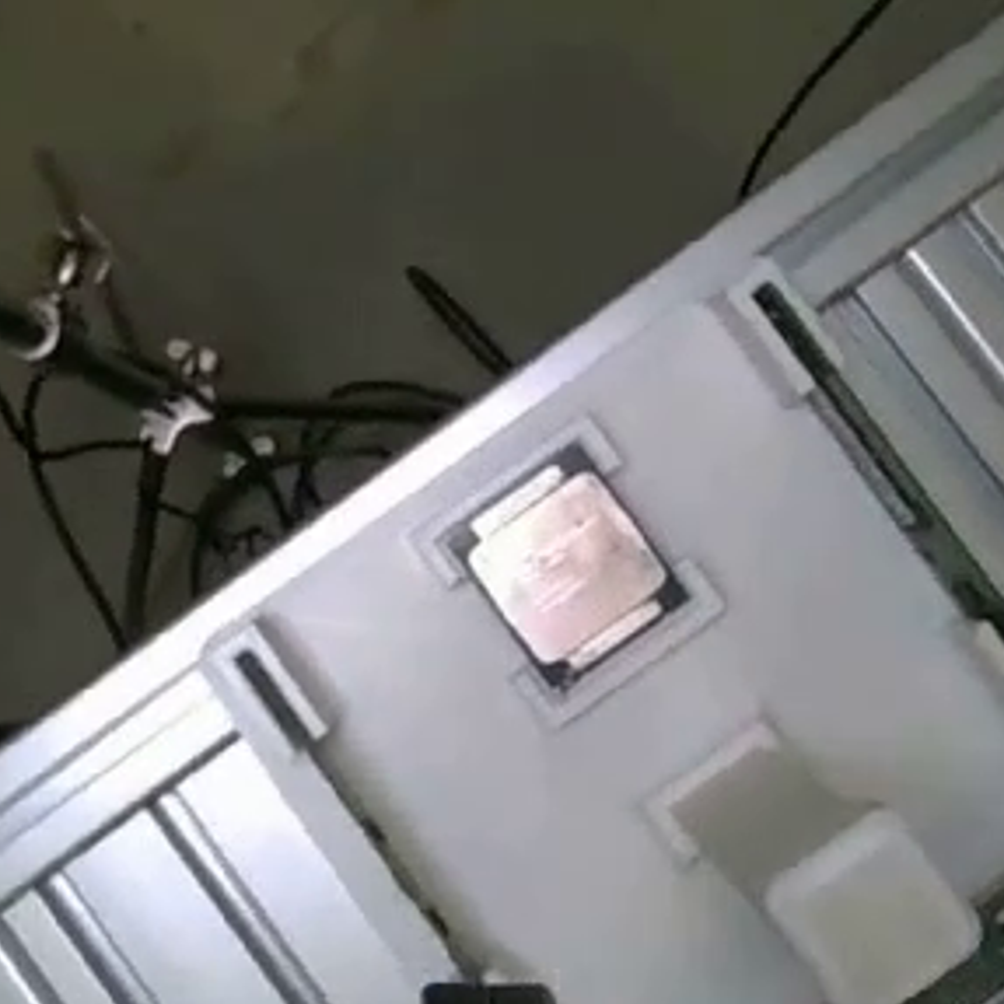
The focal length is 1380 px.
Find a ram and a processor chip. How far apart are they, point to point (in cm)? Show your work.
Ram: at (918, 498), depth ≈ 35.7 cm
Processor chip: at (568, 575), depth ≈ 36.7 cm
Difference in the image plane ≈ 9.2 cm
Depth difference = 36.7 − 35.7 = 1.0 cm
Distance = √(difference in the image plane² + depth difference²) = √(9.2² + 1.0²) = 9.3 cm
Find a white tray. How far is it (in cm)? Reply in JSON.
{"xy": [428, 704], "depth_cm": 38.0}
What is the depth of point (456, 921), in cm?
37.7
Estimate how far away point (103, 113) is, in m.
1.291
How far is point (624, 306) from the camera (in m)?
0.392
